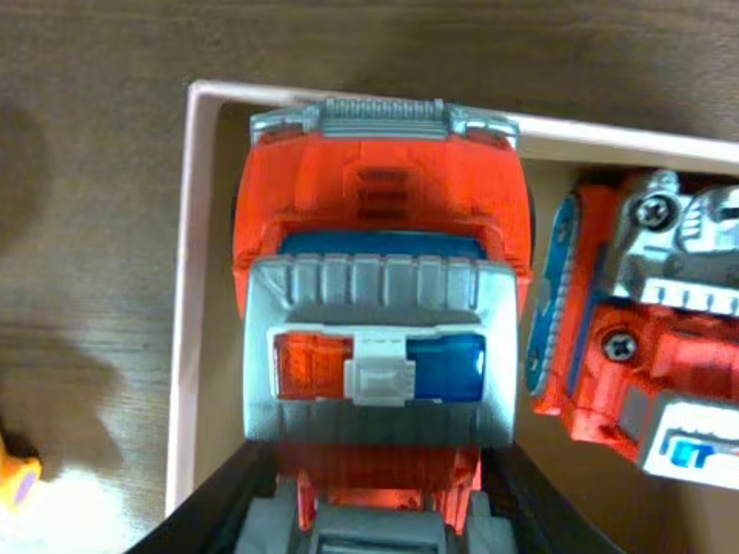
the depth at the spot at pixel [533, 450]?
0.232 meters
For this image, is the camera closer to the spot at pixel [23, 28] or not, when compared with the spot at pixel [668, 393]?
no
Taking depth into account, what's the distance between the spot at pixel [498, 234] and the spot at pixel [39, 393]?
0.264 meters
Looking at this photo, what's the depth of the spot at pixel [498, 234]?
0.095 meters
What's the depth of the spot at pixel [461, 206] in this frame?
0.096 meters
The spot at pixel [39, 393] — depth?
0.257 meters
